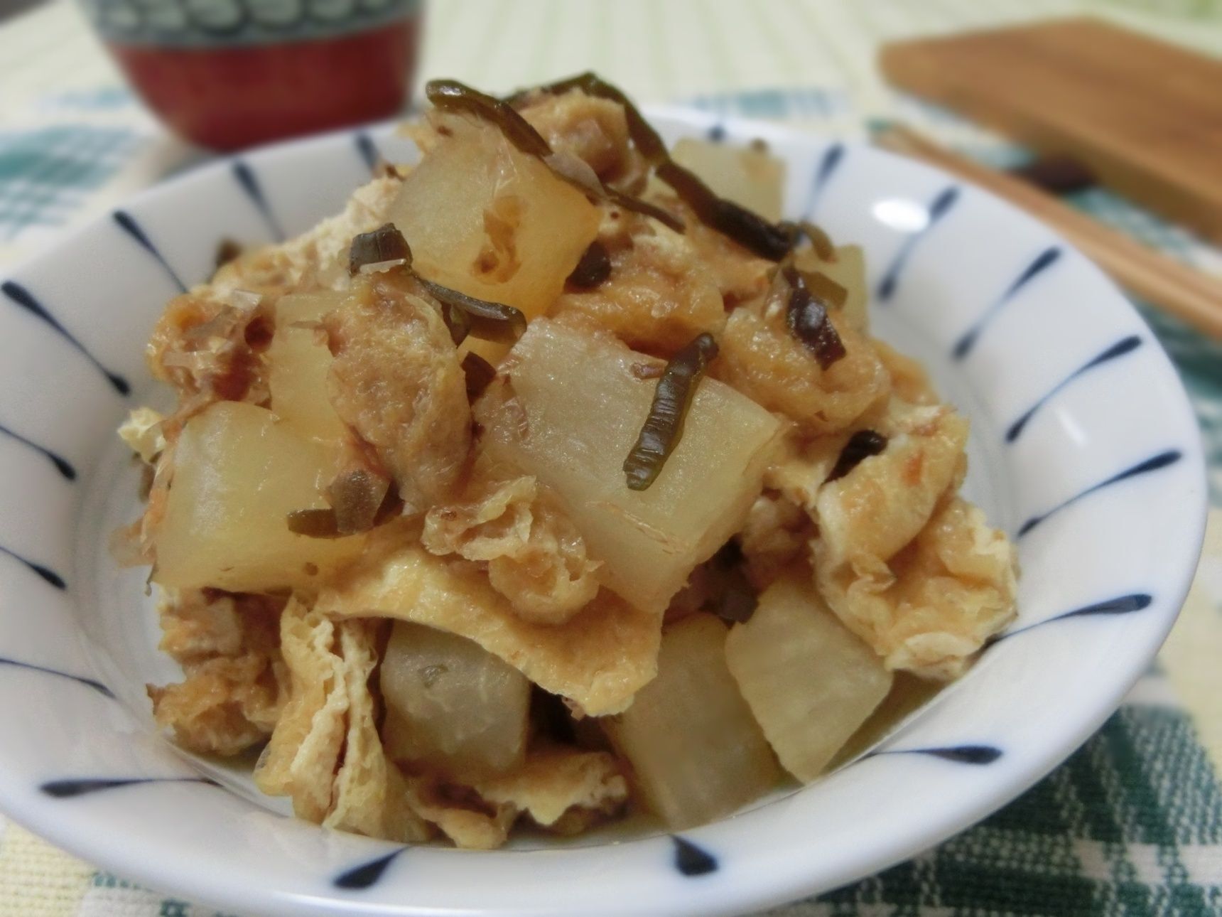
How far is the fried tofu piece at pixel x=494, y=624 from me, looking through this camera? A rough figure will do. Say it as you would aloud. Seventeen centimetres
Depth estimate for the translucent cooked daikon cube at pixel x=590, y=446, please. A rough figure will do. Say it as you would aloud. Seventeen centimetres
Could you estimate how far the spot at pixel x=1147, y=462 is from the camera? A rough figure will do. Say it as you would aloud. Nineteen centimetres
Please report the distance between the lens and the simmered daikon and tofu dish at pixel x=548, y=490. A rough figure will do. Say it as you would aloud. Eighteen centimetres
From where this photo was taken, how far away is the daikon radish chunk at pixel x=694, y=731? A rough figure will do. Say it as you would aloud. Eighteen centimetres
